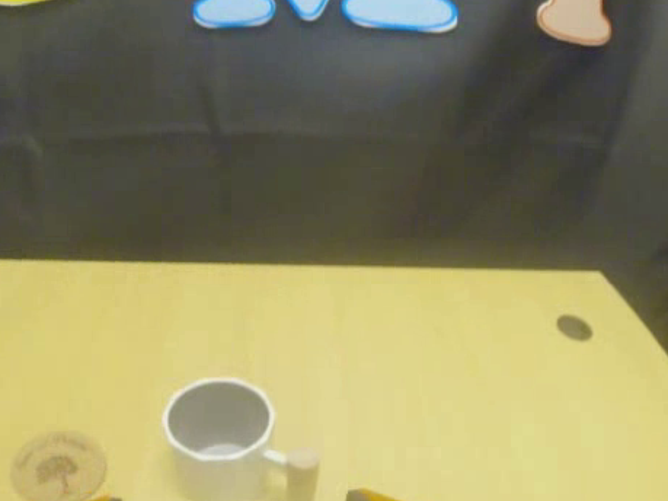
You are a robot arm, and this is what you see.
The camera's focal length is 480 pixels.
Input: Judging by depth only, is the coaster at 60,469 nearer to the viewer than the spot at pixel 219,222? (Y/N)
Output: Y
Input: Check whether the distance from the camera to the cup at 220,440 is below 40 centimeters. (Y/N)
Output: Y
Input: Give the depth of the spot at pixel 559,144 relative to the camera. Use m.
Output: 0.640 meters
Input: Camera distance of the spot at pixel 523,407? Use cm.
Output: 42.2 centimeters
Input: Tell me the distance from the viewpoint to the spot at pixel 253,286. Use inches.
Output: 22.3 inches
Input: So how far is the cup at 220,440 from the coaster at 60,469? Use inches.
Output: 5.4 inches
